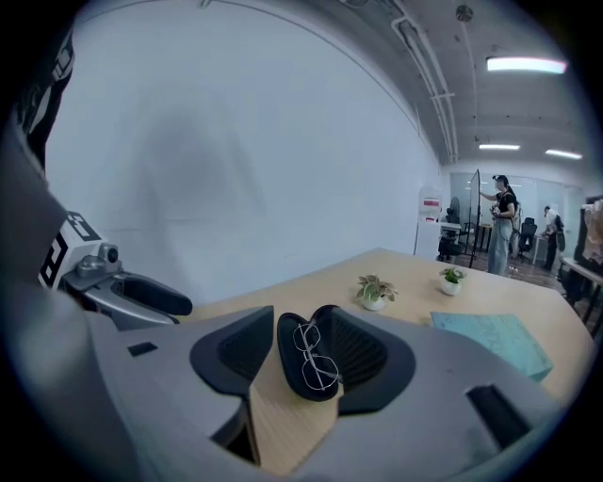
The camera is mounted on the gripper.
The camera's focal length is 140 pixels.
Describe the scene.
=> A gripper is held over a light wooden table, with a pair of glasses in a dark case between its jaws. Two small potted plants and a flat teal object are also on the table. Behind it are a plain wall and a bright office-like room with people standing in it.
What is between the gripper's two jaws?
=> Glasses in an open case
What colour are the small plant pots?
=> The small plant pots are white.
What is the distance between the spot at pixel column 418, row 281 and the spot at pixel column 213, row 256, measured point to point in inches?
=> 26.8 inches
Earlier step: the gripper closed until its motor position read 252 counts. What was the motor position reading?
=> The motor position read 252 counts.
